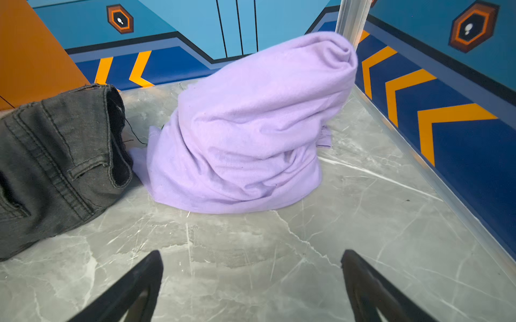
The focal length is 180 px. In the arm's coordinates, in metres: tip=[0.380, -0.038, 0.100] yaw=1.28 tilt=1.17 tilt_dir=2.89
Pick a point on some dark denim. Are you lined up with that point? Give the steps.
Dark denim: at (56, 156)
Going straight down, the gripper lands at: (260, 284)
Gap right in the picture ≈ -0.209 m
Gap up in the picture ≈ 0.102 m
Picture right, in the arm's axes = (cos(yaw), sin(yaw)) = (cos(1.28), sin(1.28)) = (0.287, 0.958)
Picture up, in the arm's axes = (-sin(yaw), cos(yaw)) = (-0.958, 0.287)
Move = gap right × picture right + gap up × picture up = -0.209 × (0.287, 0.958) + 0.102 × (-0.958, 0.287) = (-0.158, -0.171) m
Goal = tip + move = (0.380, -0.038) + (-0.158, -0.171) = (0.222, -0.209) m
Distance to move = √((-0.158)² + (-0.171)²) = 0.233 m
Lined up (within 0.02 m)? 0.233 ≥ 0.02, so no
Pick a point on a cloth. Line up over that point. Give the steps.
Cloth: at (245, 125)
Going straight down, the gripper lands at: (260, 284)
Gap right in the picture ≈ -0.007 m
Gap up in the picture ≈ 0.123 m
Picture right, in the arm's axes = (cos(yaw), sin(yaw)) = (cos(1.28), sin(1.28)) = (0.287, 0.958)
Picture up, in the arm's axes = (-sin(yaw), cos(yaw)) = (-0.958, 0.287)
Move = gap right × picture right + gap up × picture up = -0.007 × (0.287, 0.958) + 0.123 × (-0.958, 0.287) = (-0.120, 0.029) m
Goal = tip + move = (0.380, -0.038) + (-0.120, 0.029) = (0.260, -0.009) m
Distance to move = √((-0.120)² + 0.029²) = 0.123 m
Lined up already (within 0.02 m)? 0.123 ≥ 0.02, so no
